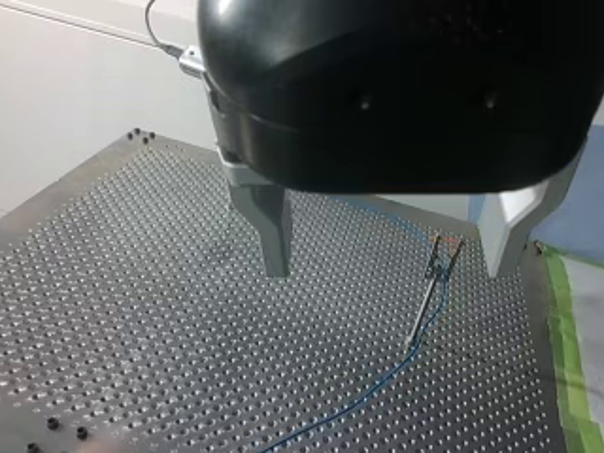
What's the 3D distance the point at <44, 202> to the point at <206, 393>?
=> around 43.3 cm
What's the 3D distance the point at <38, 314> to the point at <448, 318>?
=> around 53.1 cm
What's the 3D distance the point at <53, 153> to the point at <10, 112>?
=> around 16.1 cm
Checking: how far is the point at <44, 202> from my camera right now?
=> around 88.1 cm
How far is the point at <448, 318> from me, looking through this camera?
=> around 81.5 cm
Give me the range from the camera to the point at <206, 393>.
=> around 62.6 cm
